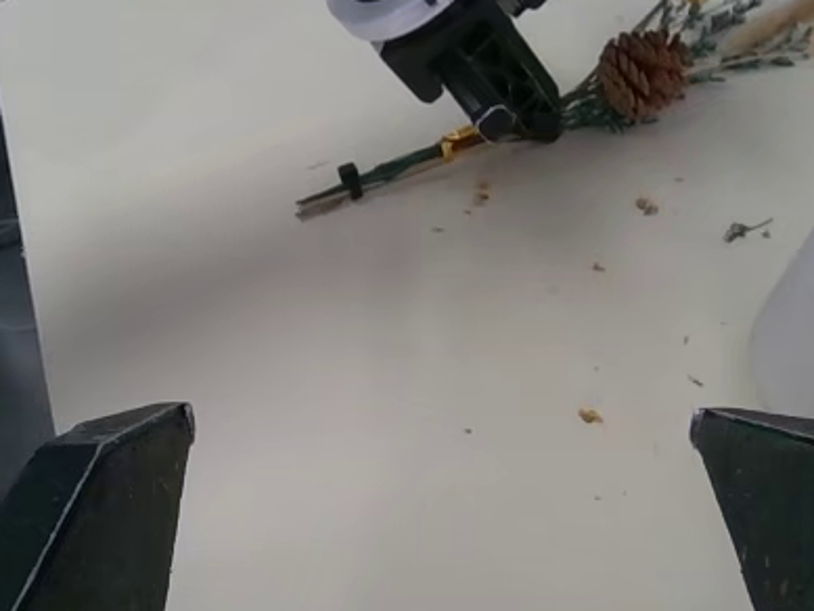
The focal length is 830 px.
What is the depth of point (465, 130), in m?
0.37
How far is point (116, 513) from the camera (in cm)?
7.6
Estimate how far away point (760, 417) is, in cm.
9.2
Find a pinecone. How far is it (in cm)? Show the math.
Position in the image: (645, 65)
Edge pixels: (599, 76), (685, 76)
Size in the image = 685 - 599 = 86 px
True size ≈ 3.9 cm
Distance from the camera = focal length · true size / size in the image = 830 · 3.9 / 86 = 37.6 cm
